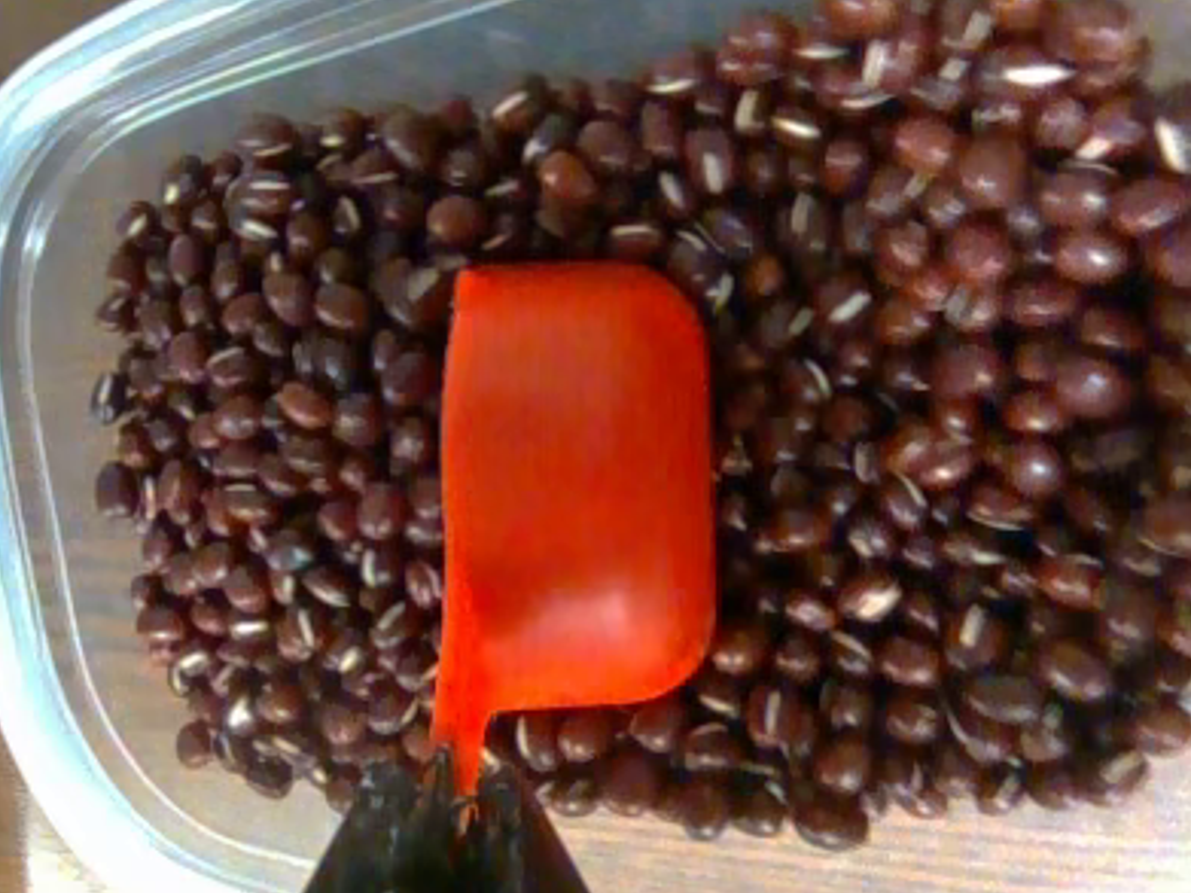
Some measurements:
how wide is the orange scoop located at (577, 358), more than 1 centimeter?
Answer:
Yes
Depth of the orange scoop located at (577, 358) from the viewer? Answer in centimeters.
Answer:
Close to 10.6 centimeters.
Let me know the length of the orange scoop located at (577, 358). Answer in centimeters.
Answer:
Around 4.9 centimeters, longest side.
